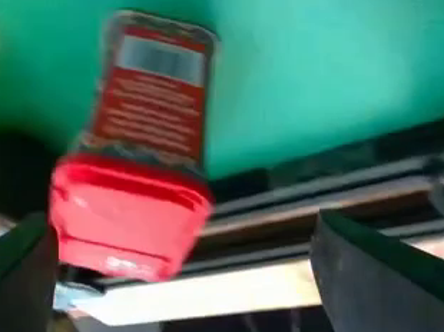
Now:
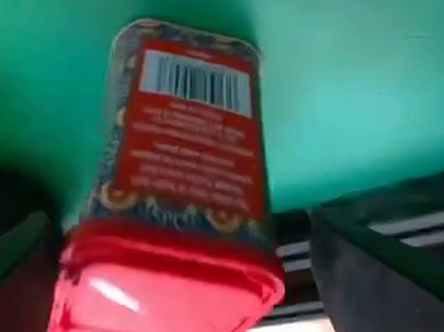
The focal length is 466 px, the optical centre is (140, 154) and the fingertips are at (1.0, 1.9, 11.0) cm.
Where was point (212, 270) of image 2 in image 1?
[156, 189]
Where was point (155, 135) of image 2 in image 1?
[125, 98]
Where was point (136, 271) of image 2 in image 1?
[104, 190]
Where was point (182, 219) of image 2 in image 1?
[138, 155]
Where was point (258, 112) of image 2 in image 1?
[208, 83]
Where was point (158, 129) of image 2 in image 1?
[128, 94]
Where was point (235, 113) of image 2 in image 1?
[189, 84]
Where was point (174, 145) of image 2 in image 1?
[138, 106]
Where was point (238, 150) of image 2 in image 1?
[187, 110]
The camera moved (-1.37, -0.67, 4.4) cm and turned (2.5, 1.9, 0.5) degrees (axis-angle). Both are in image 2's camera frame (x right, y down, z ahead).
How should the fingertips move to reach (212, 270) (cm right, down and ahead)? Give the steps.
In image 1: (156, 189)
Lens distortion: small
Without the rotation = (156, 189) rotated by (-2.5, -1.9, -0.5) degrees = (141, 209)
Disparity in x = 141 - 212 = -71 px
Pixels from centre = 141 - 140 = 1 px
Depth = (focal length * move right - pixels from centre * move ahead) / disparity = (466 * (-1.37) - 1 * 4.4) / (-71) = (-638.42 - 4.4) / (-71) = -642.82 / (-71) = 9.1 cm
Right of the camera = (x - centre x) * depth / focal length = (212 - 140) * 9.1 / 466 = 1.4 cm
Down from the camera = (y - centre y) * depth / focal length = (270 - 154) * 9.1 / 466 = 2.3 cm
Offset = (right, down, depth) - fingertips = (1.4, 2.3, 9.1) - (1.0, 1.9, 11.0) = (0.4, 0.4, -1.9) cm
Is that point where the fingertips would close? yes
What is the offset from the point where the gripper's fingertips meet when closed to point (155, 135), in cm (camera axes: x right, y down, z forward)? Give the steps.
In image 1: (125, 98)
Lens distortion: small
Without the rotation = (125, 98) rotated by (-2.5, -1.9, -0.5) degrees = (109, 119)
Disparity in x = 109 - 155 = -46 px
Pixels from centre = 109 - 140 = -31 px
Depth = (focal length * move right - pixels from centre * move ahead) / disparity = (466 * (-1.37) - (-31) * 4.4) / (-46) = (-638.42 - (-136.4)) / (-46) = -502.02 / (-46) = 10.9 cm
Right of the camera = (x - centre x) * depth / focal length = (155 - 140) * 10.9 / 466 = 0.4 cm
Down from the camera = (y - centre y) * depth / focal length = (135 - 154) * 10.9 / 466 = -0.4 cm
Offset = (right, down, depth) - fingertips = (0.4, -0.4, 10.9) - (1.0, 1.9, 11.0) = (-0.6, -2.3, -0.1) cm
Is that point where the fingertips would close? no
